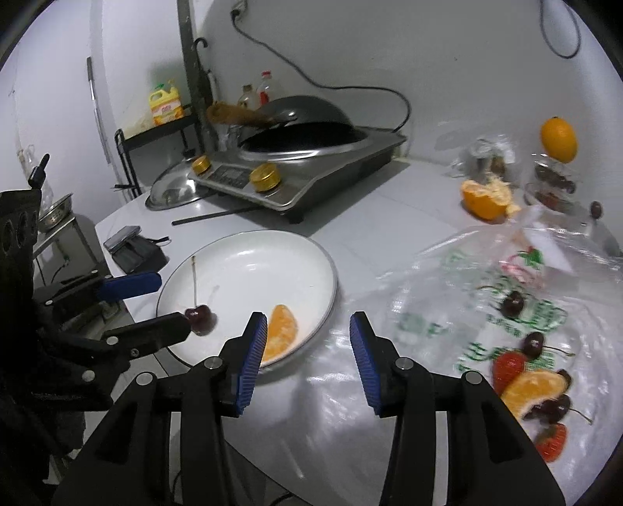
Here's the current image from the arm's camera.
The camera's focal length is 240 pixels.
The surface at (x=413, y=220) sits 33.8 cm from the camera.
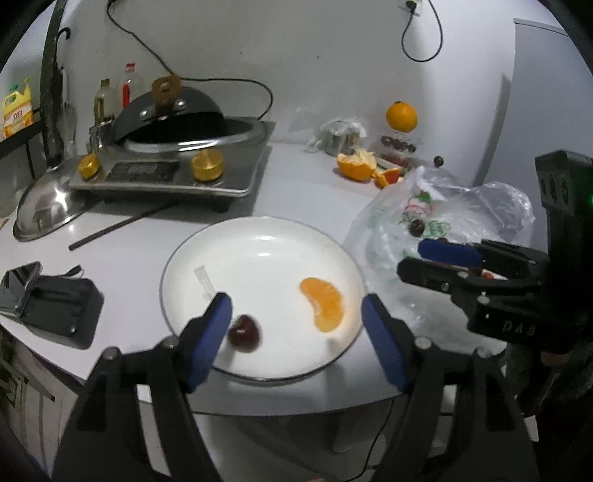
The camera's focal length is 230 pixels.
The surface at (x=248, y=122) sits 47.8 cm from the camera.
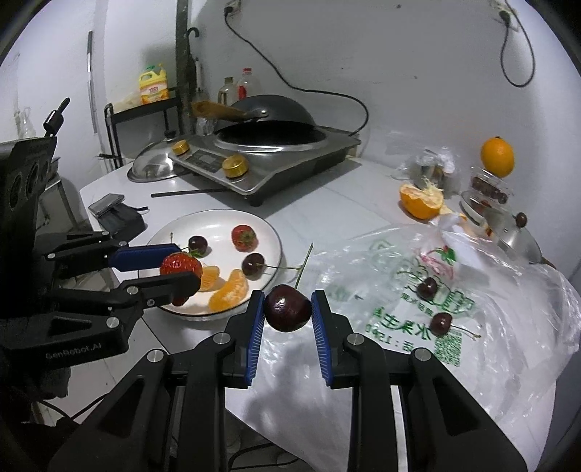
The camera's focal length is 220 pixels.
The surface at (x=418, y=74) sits 41.5 cm from the camera.
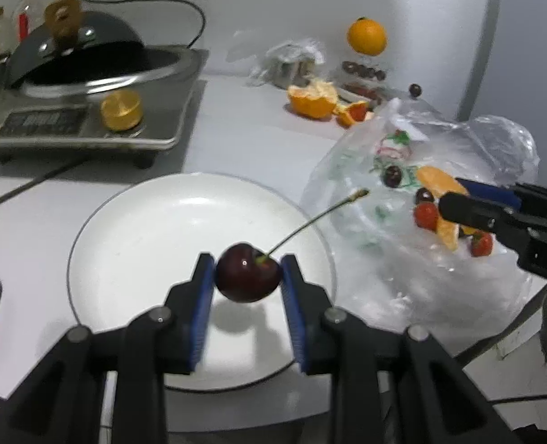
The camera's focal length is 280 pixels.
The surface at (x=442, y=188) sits 16.1 cm from the camera.
